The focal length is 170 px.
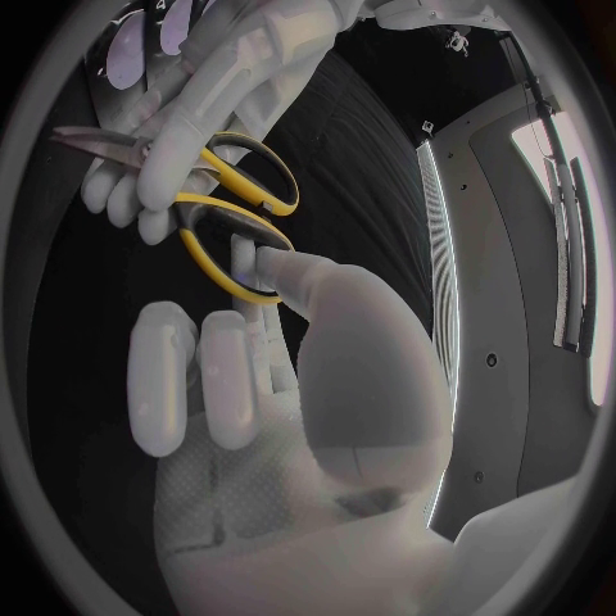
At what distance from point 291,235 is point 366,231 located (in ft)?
1.474

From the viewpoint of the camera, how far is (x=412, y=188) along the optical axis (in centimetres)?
132.1

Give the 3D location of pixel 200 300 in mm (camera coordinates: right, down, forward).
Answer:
(-273, -13, 417)

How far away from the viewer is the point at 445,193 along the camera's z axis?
1275 mm

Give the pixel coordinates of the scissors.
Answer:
(230, 213)

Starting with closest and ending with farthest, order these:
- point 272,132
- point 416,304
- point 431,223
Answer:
1. point 272,132
2. point 416,304
3. point 431,223

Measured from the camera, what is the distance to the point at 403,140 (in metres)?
1.499

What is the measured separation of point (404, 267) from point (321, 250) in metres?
0.702

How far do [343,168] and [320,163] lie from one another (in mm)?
165

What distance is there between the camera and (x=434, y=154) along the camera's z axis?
4.805 feet

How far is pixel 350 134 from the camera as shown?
2.930ft

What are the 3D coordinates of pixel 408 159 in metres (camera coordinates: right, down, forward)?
(1.170, -1.307, 1.439)

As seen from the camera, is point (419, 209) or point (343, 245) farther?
point (419, 209)

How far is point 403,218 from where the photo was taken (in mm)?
1103

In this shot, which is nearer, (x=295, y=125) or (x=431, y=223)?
(x=295, y=125)

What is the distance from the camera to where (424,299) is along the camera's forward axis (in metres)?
1.141

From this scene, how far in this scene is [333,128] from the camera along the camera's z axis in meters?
0.805

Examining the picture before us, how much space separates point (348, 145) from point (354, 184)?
246 mm
